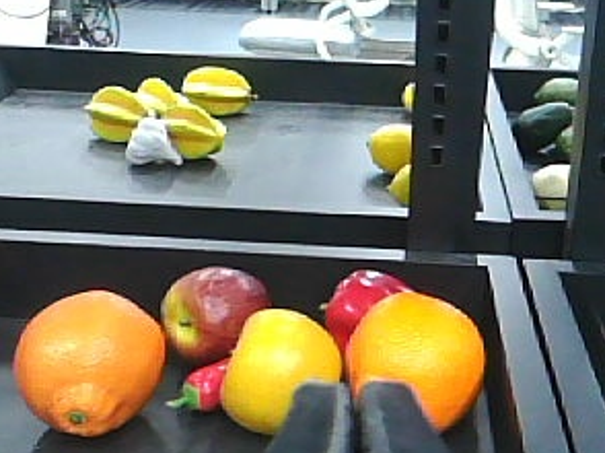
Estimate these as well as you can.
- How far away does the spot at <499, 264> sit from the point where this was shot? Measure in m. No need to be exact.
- roughly 0.80 m
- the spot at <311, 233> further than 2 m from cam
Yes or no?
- no
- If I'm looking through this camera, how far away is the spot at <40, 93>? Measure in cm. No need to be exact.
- roughly 160 cm
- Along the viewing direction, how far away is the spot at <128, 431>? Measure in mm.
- roughly 686 mm
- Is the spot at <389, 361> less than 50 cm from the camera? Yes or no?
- no
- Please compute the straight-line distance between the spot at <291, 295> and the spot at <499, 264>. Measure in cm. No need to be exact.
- roughly 17 cm
